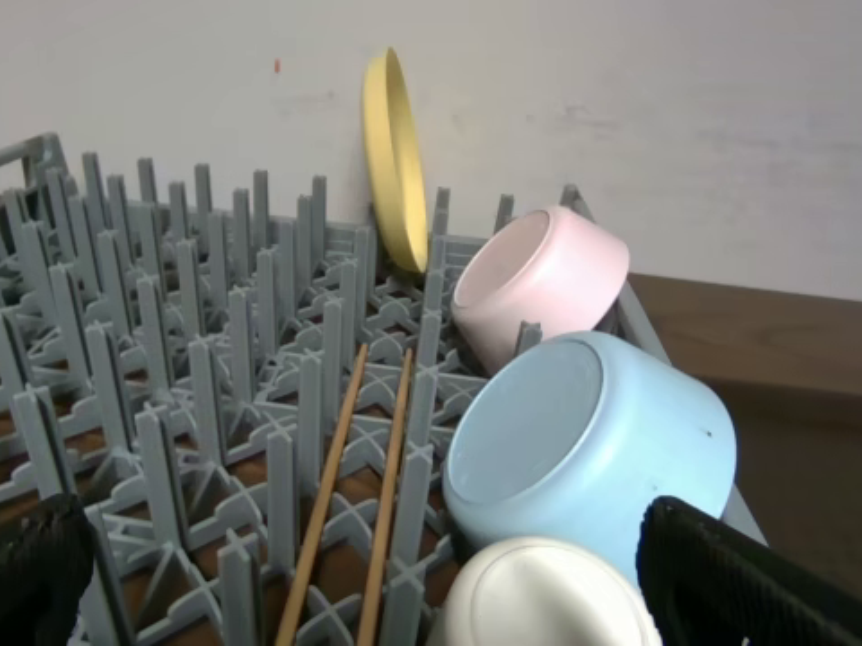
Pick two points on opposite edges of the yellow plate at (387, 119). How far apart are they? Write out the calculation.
Real size ≈ 16.0 cm
Edges: (379, 57), (408, 269)
Size in pixels = √((408 − 379)² + (269 − 57)²) = 214 px
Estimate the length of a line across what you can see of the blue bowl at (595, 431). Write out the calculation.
Real size ≈ 10.7 cm
Edges: (462, 421), (731, 485)
Size in pixels = √((731 − 462)² + (485 − 421)²) = 277 px
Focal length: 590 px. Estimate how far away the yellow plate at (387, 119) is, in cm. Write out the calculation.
Depth = focal length × real size / size in pixels = 590 × 16.0 / 214 = 44.1 cm
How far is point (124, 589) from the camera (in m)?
0.258
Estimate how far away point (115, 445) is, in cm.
31.7
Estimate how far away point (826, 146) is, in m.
0.509
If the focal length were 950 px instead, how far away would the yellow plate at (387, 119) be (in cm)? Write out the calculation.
Depth = focal length × real size / size in pixels = 950 × 16.0 / 214 = 71.0 cm
